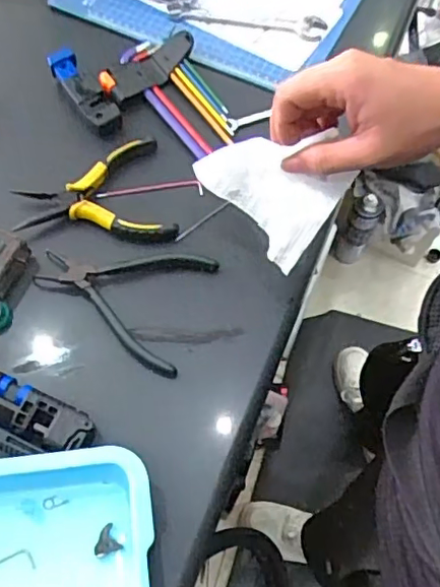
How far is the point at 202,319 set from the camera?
51.2 cm

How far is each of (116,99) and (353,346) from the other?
3.076ft

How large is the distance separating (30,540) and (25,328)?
0.590 ft

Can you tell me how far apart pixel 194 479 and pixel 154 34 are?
0.478 metres

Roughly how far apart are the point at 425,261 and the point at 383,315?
17.5 cm

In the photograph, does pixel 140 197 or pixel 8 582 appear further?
pixel 140 197

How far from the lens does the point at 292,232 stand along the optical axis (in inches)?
18.34

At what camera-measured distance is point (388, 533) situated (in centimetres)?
42.1

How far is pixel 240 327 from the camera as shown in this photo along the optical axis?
0.511m

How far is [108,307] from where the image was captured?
50.8 cm

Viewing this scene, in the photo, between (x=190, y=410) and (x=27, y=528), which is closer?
(x=27, y=528)

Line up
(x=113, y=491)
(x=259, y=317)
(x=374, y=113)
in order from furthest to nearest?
(x=259, y=317)
(x=113, y=491)
(x=374, y=113)

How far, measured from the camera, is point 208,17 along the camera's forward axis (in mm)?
667

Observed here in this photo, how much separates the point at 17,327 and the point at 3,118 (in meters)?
0.262

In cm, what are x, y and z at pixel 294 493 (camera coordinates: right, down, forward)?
(16.3, 44.2, 127.4)

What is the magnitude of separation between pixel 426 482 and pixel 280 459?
960 mm

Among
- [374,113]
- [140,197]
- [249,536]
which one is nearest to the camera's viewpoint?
[374,113]

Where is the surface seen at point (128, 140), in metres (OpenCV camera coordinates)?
(-0.092, -0.152, 0.591)

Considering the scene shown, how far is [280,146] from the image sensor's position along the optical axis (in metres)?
0.439

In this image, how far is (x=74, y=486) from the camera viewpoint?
441 mm

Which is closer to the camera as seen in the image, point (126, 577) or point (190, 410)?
point (126, 577)

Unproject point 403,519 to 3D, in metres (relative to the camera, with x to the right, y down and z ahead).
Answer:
(0.126, 0.156, 0.401)

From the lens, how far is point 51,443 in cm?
44.3
